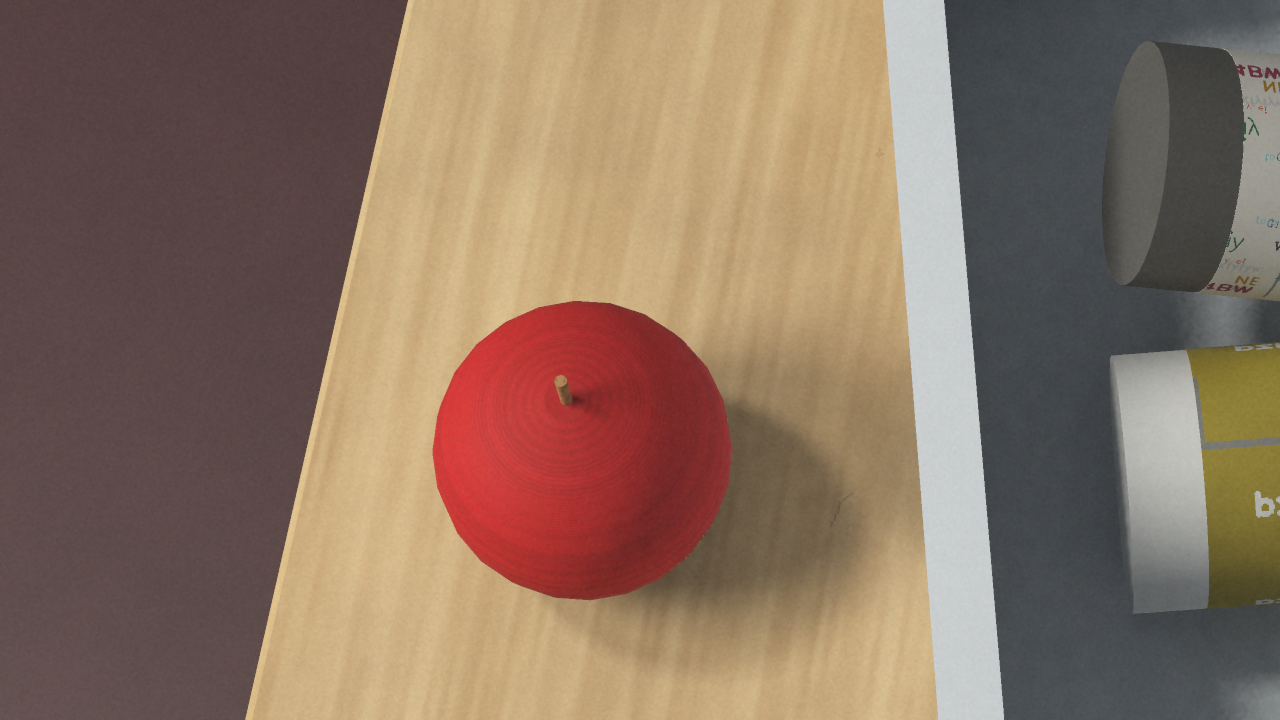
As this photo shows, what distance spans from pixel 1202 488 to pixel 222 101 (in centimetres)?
105.0

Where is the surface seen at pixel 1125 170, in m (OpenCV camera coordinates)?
(0.098, -0.038, 0.792)

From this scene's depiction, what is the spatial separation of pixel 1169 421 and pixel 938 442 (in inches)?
1.98

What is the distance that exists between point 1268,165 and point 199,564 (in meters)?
0.981

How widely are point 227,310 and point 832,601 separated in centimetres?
93.2

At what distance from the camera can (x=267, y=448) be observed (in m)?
1.703

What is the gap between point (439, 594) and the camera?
0.837m

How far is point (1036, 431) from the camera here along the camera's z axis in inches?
32.85

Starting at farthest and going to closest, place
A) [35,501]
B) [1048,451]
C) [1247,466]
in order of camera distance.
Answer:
[35,501] → [1048,451] → [1247,466]

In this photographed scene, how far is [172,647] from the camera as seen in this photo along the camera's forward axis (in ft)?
5.487

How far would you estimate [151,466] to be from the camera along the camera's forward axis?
1.705 meters

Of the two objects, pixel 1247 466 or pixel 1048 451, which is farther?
pixel 1048 451

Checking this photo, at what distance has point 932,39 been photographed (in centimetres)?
79.2

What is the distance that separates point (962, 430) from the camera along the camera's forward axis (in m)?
0.759

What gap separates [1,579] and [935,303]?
38.83 inches

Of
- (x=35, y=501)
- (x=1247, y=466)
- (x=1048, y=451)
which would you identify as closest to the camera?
(x=1247, y=466)

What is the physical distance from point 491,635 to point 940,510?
0.403ft

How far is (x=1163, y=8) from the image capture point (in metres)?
0.869

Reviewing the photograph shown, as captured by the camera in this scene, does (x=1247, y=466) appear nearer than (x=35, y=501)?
Yes

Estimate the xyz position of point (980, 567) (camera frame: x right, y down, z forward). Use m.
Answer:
(0.065, 0.040, 0.748)

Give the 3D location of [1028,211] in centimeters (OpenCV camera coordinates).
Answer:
(8.5, -3.2, 85.4)

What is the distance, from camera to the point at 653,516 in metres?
0.792
